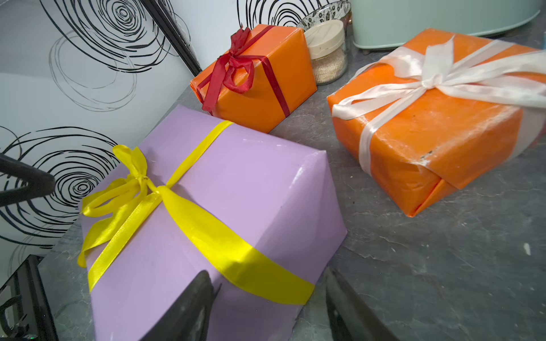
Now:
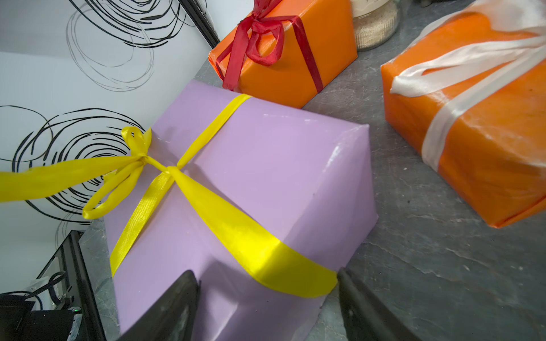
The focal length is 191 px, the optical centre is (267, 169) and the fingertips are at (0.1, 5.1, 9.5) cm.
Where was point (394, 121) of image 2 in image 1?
[341, 139]
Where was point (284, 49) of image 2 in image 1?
[254, 81]
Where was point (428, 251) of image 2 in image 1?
[368, 240]
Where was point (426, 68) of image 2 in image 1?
[354, 99]
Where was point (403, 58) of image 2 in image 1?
[341, 91]
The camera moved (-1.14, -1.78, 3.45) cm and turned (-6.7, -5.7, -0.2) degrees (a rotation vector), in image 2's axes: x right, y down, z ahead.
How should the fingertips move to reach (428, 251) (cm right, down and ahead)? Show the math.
Match in image 1: (368, 240)
Lens distortion: small
Without the rotation = (368, 240) rotated by (6.7, 5.7, 0.2) degrees = (389, 219)
Shift in x = 389 - 428 = -39 px
Pixels from centre = 389 - 267 = 122 px
Depth = (focal length * move right - pixels from centre * move ahead) / shift = (191 * (-1.14) - 122 * 3.45) / (-39) = (-217.74 - 420.9) / (-39) = -638.64 / (-39) = 16.4 cm
Right of the camera ≈ 14.0 cm
Down from the camera ≈ 6.6 cm
From the fingertips = (right, down, depth) - fingertips = (14.0, 6.6, 16.4) - (0.1, 5.1, 9.5) = (13.9, 1.5, 6.9) cm
Between the fingers? no
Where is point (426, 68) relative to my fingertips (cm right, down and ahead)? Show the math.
Match in image 1: (354, 99)
Lens distortion: small
Without the rotation = (354, 99) rotated by (6.7, 5.7, 0.2) degrees = (384, 68)
Shift in x = 384 - 426 = -42 px
Pixels from centre = 384 - 267 = 117 px
Depth = (focal length * move right - pixels from centre * move ahead) / shift = (191 * (-1.14) - 117 * 3.45) / (-42) = (-217.74 - 403.65) / (-42) = -621.39 / (-42) = 14.8 cm
Right of the camera ≈ 12.4 cm
Down from the camera ≈ -7.4 cm
From the fingertips = (right, down, depth) - fingertips = (12.4, -7.4, 14.8) - (0.1, 5.1, 9.5) = (12.3, -12.5, 5.3) cm
Between the fingers? no
